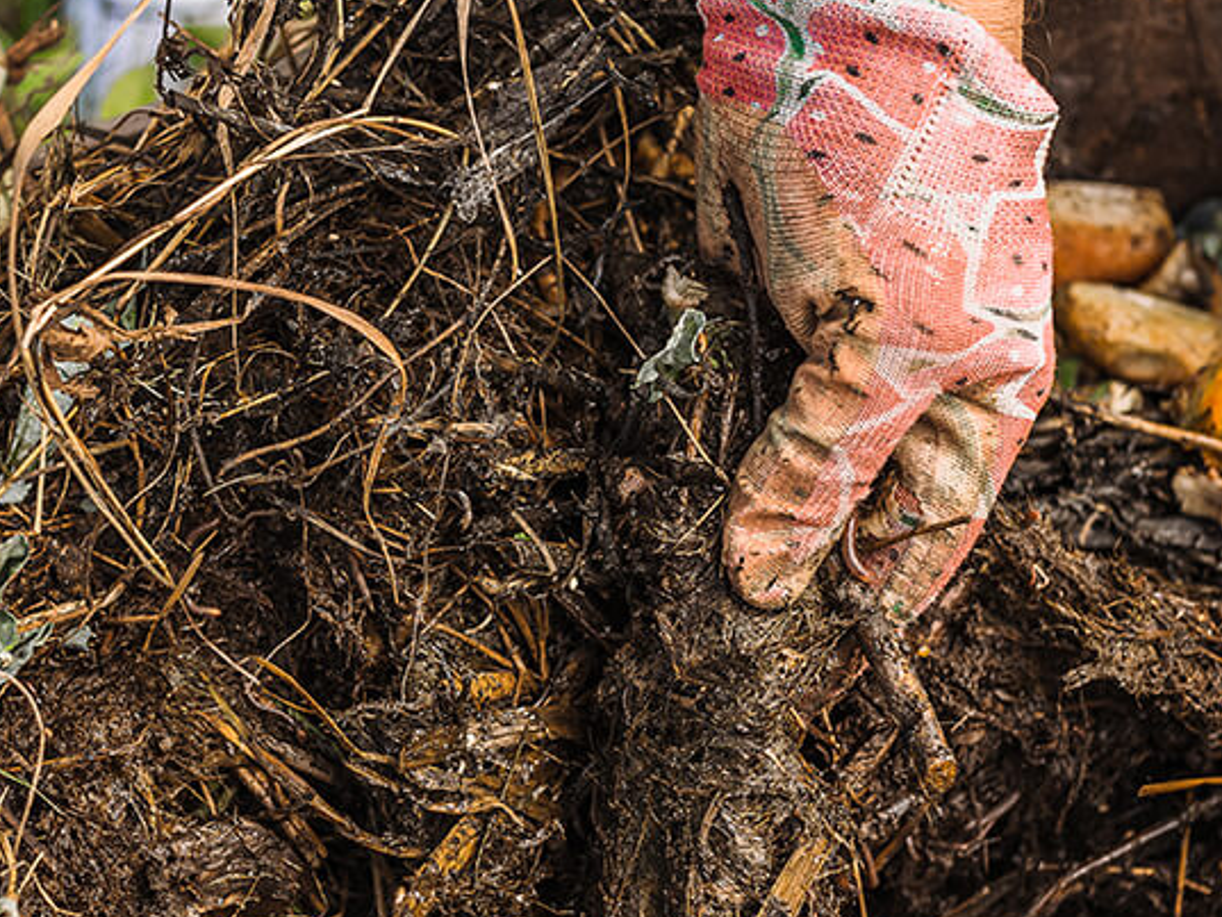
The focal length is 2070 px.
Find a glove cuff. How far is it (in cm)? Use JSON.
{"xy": [854, 46], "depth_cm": 58.0}
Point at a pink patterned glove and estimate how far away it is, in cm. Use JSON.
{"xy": [877, 265], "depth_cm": 57.9}
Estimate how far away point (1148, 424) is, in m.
0.703
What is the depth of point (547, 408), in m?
0.638
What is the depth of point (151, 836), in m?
0.614
